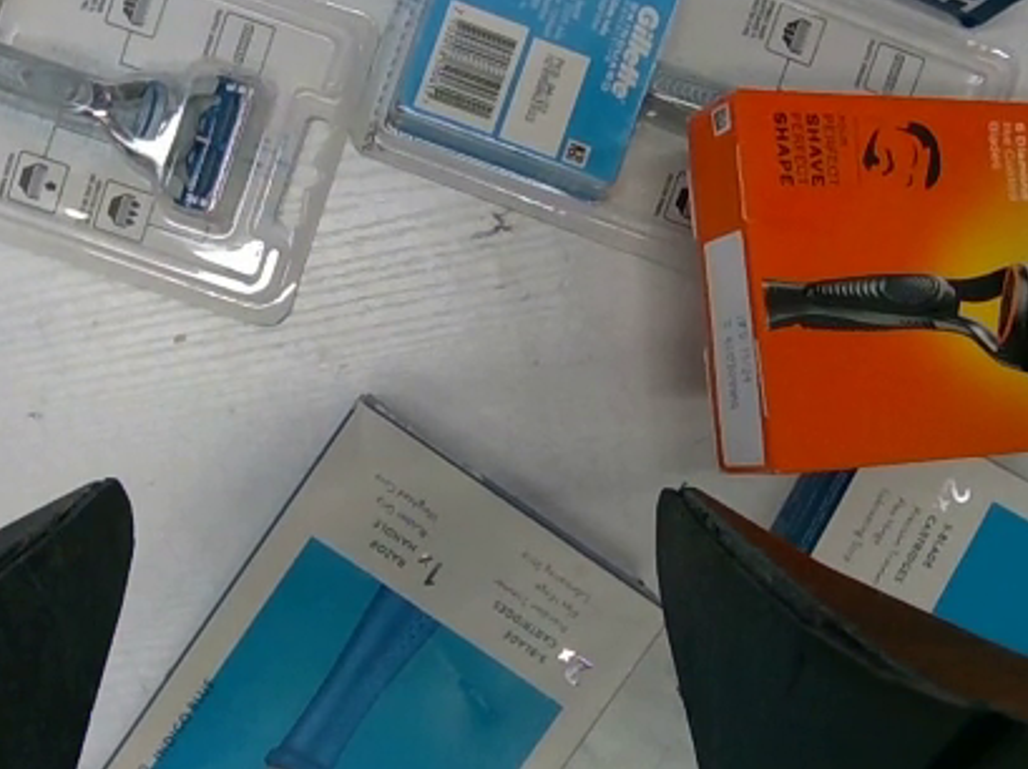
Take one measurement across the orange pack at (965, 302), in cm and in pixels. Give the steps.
Actual span ≈ 10.0 cm
Edge pixels: (965, 101), (965, 453)
Apparent span = 453 − 101 = 352 px
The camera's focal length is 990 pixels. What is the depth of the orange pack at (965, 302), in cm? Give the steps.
Depth = focal length × actual span ÷ apparent span = 990 × 10.0 ÷ 352 = 28.1 cm
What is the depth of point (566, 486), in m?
0.321
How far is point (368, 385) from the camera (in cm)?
31.7
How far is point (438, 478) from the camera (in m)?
0.286
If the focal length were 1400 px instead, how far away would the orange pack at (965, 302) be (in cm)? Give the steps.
Depth = focal length × actual span ÷ apparent span = 1400 × 10.0 ÷ 352 = 39.8 cm
